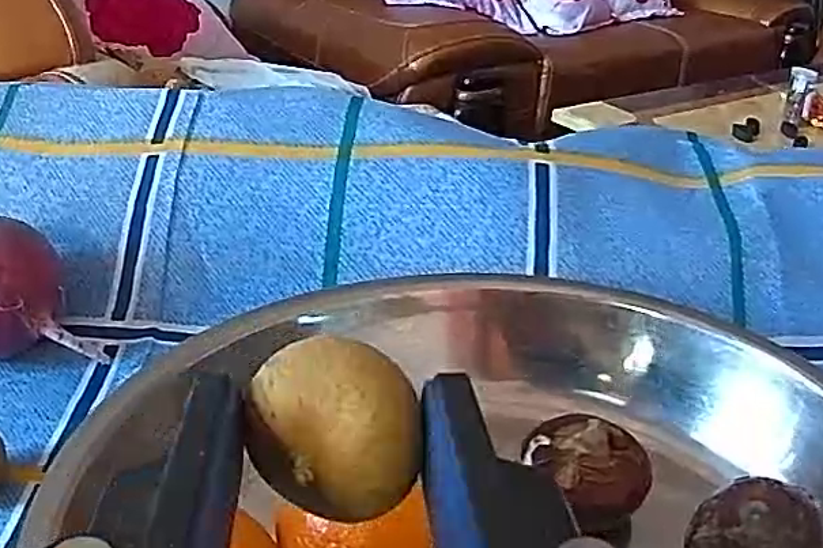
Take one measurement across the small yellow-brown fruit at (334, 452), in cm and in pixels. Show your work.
Real size: about 2.6 cm
Endpoints: (334, 337), (334, 518)
Apparent size = 518 - 337 = 181 px
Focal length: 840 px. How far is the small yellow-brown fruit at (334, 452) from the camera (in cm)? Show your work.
Distance = focal length * real size / apparent size = 840 * 2.6 / 181 = 12.1 cm
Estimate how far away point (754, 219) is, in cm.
30.3
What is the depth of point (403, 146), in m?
0.331
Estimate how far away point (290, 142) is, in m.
0.338
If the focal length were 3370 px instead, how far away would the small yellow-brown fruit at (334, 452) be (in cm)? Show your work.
Distance = focal length * real size / apparent size = 3370 * 2.6 / 181 = 48.4 cm
